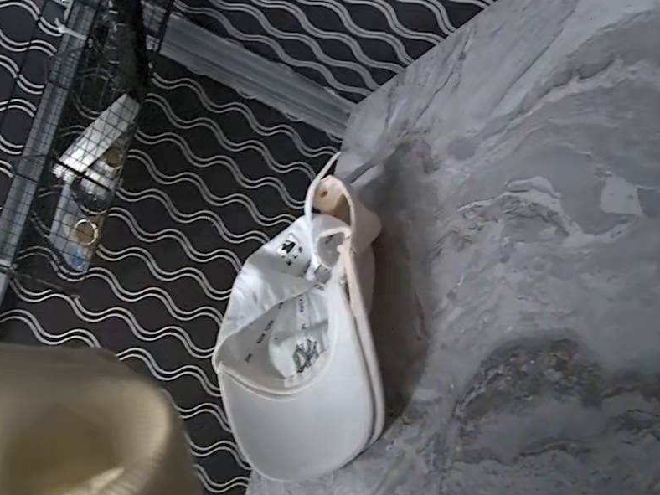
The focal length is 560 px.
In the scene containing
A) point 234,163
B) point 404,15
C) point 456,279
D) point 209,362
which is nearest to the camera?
point 456,279

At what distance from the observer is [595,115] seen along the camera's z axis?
42.1 cm

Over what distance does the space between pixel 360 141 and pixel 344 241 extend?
0.793 feet

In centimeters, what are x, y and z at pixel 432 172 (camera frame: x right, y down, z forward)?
(9.7, -6.6, 59.1)

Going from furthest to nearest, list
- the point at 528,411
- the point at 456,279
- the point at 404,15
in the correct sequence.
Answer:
the point at 404,15, the point at 456,279, the point at 528,411

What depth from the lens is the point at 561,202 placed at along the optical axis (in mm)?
419

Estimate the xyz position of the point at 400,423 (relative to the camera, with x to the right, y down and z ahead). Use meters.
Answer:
(0.057, 0.142, 0.485)

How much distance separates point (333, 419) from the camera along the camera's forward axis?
536 mm

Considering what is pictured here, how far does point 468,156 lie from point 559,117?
0.335 feet

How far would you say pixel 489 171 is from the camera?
0.51m

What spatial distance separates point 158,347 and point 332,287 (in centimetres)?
33.3

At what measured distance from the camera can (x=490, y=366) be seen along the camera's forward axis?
0.42 m

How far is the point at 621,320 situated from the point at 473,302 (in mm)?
129

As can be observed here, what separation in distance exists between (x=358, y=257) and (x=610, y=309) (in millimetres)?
238

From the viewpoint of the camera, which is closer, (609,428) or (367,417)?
(609,428)

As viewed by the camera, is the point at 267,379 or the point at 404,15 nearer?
the point at 267,379

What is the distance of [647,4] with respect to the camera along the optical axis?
0.42m

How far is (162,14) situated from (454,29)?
37.7 centimetres

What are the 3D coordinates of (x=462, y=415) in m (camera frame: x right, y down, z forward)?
(0.094, 0.117, 0.422)

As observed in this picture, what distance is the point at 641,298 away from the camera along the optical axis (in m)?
0.34

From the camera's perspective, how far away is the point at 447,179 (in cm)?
56.2

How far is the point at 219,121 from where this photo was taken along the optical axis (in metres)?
0.87

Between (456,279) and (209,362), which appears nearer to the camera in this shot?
(456,279)
